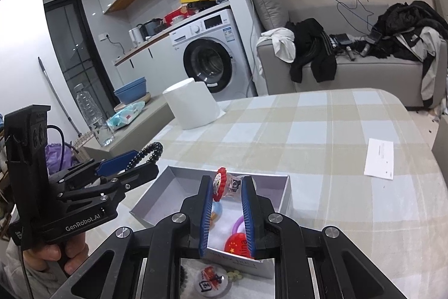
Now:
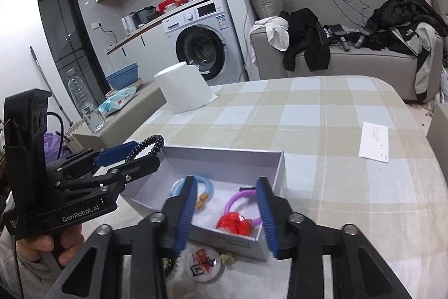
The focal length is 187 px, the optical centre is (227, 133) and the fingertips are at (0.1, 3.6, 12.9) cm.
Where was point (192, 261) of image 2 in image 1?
[200, 277]
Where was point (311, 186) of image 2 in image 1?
[316, 206]
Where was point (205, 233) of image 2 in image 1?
[214, 254]
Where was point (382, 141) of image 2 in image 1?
[387, 157]
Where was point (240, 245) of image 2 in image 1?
[247, 265]
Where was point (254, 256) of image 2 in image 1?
[260, 274]
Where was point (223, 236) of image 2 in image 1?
[230, 258]
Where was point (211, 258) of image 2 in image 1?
[219, 275]
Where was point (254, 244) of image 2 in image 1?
[260, 265]
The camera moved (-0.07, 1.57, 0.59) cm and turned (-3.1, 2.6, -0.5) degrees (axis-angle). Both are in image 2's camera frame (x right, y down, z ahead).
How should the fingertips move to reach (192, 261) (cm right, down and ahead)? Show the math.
Same point in image 1: (200, 277)
Lens distortion: too large to triangulate
Depth: about 16.5 cm
Right of the camera: about -3.8 cm
Down from the camera: about 13.8 cm
Offset = (right, down, depth) - fingertips = (-3.8, 13.8, 16.5) - (0.1, 3.6, 12.9) = (-3.9, 10.2, 3.6) cm
Is that point where the fingertips would close? no
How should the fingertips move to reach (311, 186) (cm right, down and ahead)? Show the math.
Same point in image 1: (316, 206)
Lens distortion: too large to triangulate
Depth: about 20.7 cm
Right of the camera: about 10.3 cm
Down from the camera: about 6.5 cm
Offset = (right, down, depth) - fingertips = (10.3, 6.5, 20.7) - (0.1, 3.6, 12.9) = (10.2, 2.9, 7.8) cm
Is that point where the fingertips would close? no
